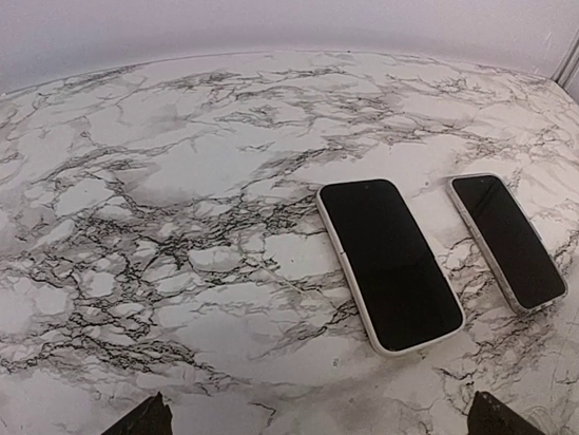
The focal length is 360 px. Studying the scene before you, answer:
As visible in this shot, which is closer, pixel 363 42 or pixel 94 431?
pixel 94 431

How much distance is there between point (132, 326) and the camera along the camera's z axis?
0.222 meters

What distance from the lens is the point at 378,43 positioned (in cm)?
52.9

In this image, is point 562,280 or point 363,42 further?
point 363,42

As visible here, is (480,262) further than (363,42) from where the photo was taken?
No

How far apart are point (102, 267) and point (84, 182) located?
10.2 centimetres

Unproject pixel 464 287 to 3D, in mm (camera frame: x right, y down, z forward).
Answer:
(141, 56, 260)

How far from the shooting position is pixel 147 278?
0.808 feet

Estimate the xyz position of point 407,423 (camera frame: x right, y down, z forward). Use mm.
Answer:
(74, 132, 193)

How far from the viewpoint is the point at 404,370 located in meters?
0.216

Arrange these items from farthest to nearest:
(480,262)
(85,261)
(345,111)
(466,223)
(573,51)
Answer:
1. (573,51)
2. (345,111)
3. (466,223)
4. (480,262)
5. (85,261)

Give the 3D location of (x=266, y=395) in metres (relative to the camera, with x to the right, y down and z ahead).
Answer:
(-0.016, 0.110, 0.202)

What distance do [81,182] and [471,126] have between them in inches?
17.86

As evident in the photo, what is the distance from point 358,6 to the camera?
18.67 inches

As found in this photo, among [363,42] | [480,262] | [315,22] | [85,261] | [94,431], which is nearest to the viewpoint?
[94,431]

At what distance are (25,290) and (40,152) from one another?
17.2 centimetres

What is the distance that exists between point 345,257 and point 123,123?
280 mm

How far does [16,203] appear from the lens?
27.9 cm

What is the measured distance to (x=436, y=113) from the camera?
41.7cm

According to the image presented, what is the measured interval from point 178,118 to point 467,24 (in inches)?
20.26

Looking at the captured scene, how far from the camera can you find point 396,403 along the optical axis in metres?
0.201

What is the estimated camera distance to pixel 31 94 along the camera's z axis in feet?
1.299

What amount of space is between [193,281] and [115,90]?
298 mm
